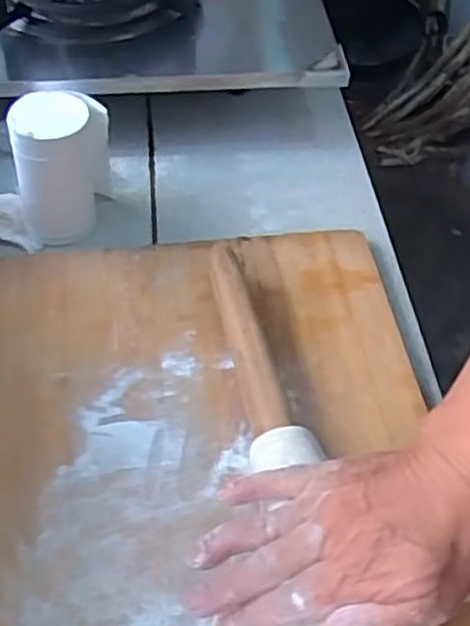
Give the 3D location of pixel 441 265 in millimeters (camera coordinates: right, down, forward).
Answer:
(489, -115, 1680)

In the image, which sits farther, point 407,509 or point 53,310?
point 53,310

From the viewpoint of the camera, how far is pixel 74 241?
637 millimetres

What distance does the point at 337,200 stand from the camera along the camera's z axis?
27.06 inches

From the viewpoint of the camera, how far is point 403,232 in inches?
67.71

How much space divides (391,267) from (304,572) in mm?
318

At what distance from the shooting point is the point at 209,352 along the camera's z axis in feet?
1.840

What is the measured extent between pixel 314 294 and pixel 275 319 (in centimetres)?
4.6

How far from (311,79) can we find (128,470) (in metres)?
0.392

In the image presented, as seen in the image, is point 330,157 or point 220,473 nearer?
point 220,473

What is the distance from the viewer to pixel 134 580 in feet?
1.519

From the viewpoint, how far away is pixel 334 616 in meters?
0.394

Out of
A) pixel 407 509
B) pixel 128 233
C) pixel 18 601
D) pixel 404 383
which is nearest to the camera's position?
pixel 407 509

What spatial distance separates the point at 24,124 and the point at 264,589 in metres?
0.376

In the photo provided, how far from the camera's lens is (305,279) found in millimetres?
609

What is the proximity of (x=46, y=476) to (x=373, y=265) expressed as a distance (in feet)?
1.066

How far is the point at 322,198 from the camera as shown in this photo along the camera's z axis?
2.252ft

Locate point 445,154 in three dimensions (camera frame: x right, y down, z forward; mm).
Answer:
(539, -409, 1792)

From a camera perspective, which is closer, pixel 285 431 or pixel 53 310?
pixel 285 431

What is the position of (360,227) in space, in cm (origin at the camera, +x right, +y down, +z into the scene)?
(11.9, -8.2, 67.0)

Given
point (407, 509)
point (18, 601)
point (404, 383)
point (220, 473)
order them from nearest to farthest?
point (407, 509) → point (18, 601) → point (220, 473) → point (404, 383)

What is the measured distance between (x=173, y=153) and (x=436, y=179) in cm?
123.5

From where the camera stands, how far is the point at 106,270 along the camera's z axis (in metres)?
0.598
